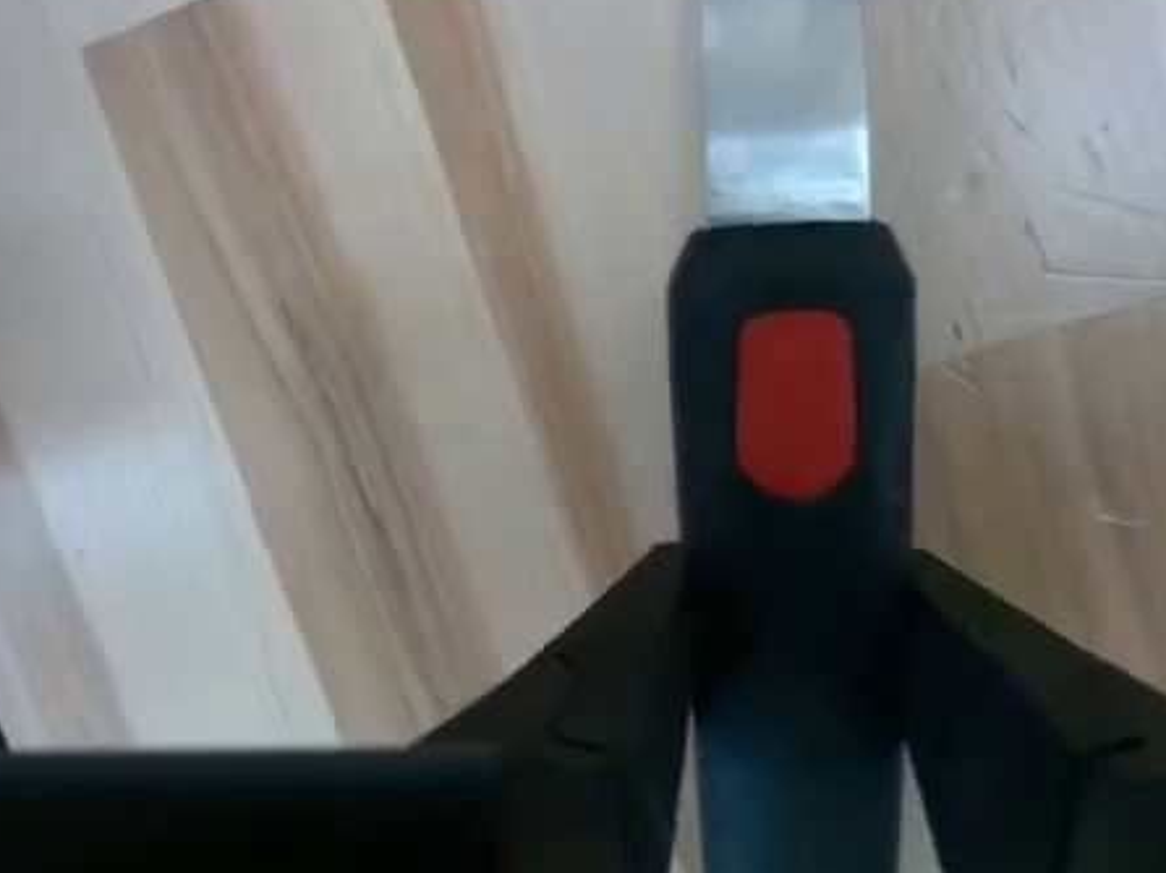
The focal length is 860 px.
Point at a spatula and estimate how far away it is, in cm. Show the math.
Position in the image: (790, 461)
Edges: (675, 433), (911, 433)
Size in pixels = 911 − 675 = 236 px
Physical size ≈ 2.5 cm
Distance from the camera = focal length × physical size / size in pixels = 860 × 2.5 / 236 = 9.1 cm
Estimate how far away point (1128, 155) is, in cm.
10.0
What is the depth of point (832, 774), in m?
0.10
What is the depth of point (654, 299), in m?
0.11
